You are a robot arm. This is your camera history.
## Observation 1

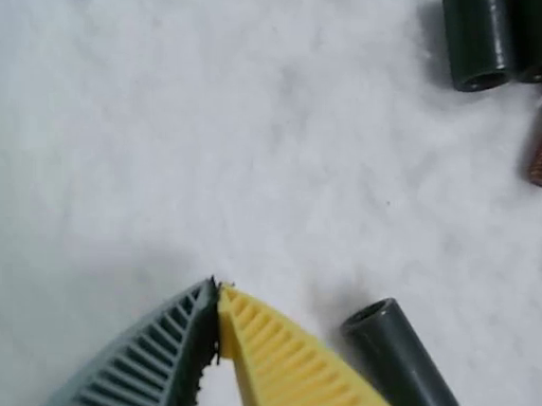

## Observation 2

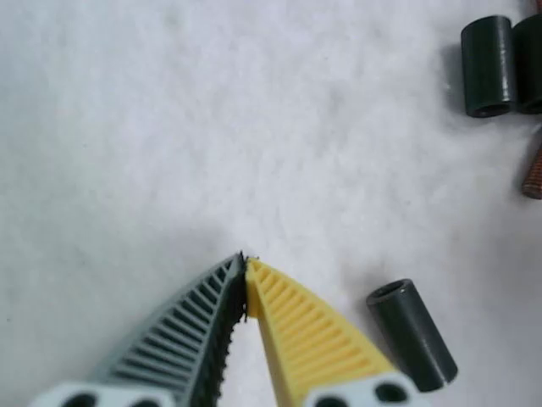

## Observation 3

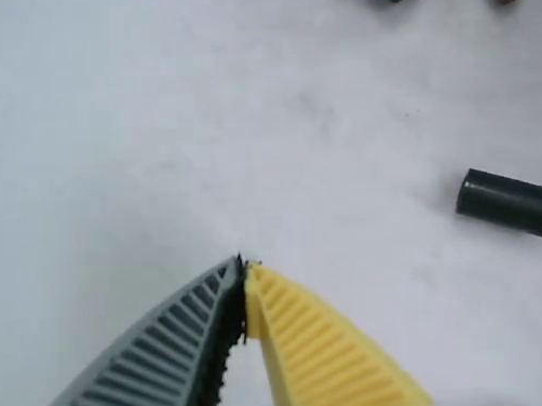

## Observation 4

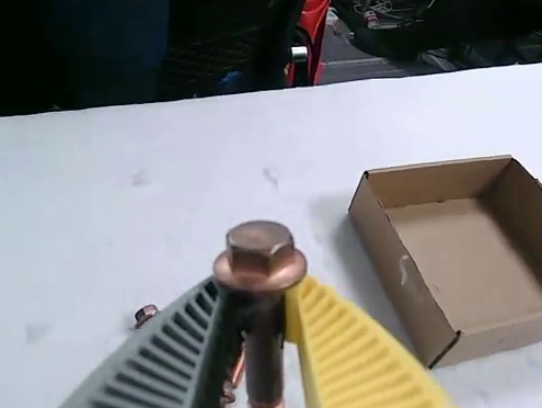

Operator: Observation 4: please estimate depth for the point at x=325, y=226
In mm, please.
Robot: 414 mm
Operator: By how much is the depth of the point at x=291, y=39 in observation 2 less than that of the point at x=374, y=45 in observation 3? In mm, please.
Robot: 40 mm
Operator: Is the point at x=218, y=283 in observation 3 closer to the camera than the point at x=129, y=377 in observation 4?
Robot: no
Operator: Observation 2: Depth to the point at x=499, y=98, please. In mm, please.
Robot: 141 mm
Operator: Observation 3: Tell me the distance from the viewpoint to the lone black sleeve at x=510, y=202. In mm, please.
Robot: 172 mm
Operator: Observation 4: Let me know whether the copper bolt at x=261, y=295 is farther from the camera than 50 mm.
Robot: yes
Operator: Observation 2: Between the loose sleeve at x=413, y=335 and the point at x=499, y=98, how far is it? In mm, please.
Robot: 91 mm
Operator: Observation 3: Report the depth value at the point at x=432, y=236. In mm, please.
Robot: 197 mm
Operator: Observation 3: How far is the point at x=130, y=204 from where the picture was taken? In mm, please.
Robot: 247 mm
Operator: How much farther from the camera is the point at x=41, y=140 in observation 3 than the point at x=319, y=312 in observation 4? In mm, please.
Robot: 156 mm
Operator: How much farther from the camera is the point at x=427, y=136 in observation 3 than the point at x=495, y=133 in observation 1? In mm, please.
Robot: 36 mm
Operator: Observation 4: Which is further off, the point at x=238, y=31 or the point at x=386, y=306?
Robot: the point at x=238, y=31
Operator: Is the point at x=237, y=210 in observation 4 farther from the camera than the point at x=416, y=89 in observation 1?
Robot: yes
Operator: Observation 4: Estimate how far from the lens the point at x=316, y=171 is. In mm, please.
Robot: 457 mm
